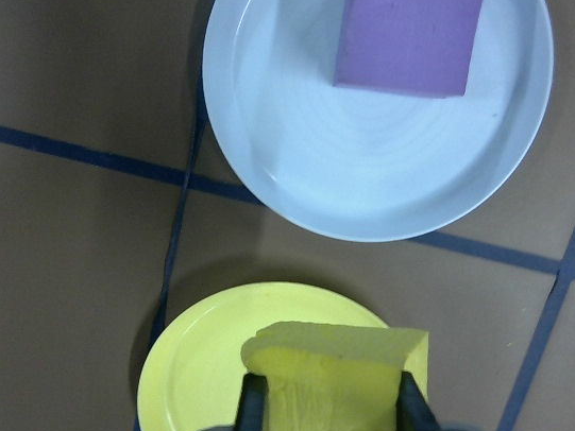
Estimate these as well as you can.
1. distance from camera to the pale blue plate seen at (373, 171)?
I'd estimate 11.6 inches.
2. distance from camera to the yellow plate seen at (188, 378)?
I'd estimate 13.0 inches.
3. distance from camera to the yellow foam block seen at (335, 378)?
I'd estimate 5.7 inches.
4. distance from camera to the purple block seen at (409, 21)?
I'd estimate 8.6 inches.
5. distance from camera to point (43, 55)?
I'd estimate 11.6 inches.
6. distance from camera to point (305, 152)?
I'd estimate 11.6 inches.
